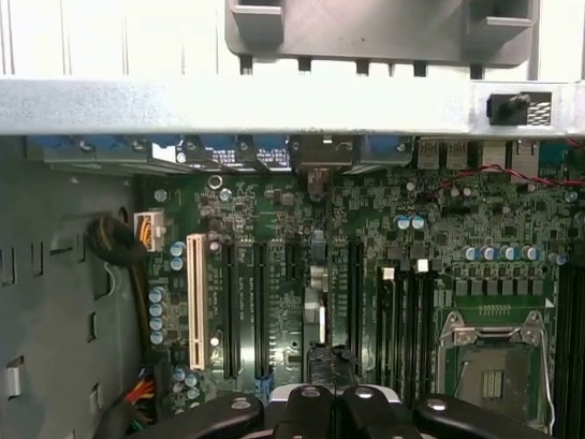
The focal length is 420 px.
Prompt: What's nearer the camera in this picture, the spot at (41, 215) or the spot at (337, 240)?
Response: spot at (41, 215)

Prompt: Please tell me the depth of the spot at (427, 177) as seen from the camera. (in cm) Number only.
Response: 27.1

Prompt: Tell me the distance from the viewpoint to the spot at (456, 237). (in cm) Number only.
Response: 27.5

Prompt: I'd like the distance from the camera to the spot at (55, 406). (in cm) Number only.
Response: 18.8

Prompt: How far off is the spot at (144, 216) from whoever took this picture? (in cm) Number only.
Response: 25.4

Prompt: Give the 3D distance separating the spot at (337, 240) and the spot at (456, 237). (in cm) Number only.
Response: 7.9

